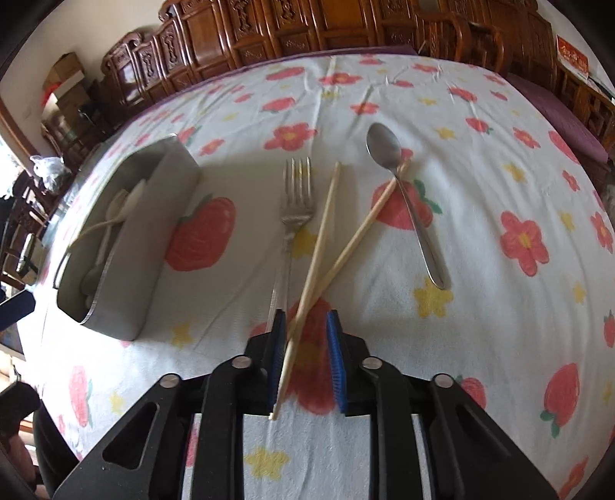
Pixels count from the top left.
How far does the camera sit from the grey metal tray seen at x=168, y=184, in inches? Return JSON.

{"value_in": 7.4}

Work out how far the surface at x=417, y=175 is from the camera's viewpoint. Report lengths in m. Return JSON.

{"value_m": 0.171}

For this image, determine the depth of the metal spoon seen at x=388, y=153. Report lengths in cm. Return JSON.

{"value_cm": 17.1}

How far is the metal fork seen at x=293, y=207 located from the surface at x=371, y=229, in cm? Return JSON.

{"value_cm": 6.2}

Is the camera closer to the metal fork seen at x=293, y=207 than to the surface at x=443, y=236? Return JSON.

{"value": false}

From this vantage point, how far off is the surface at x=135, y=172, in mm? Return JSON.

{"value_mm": 233}

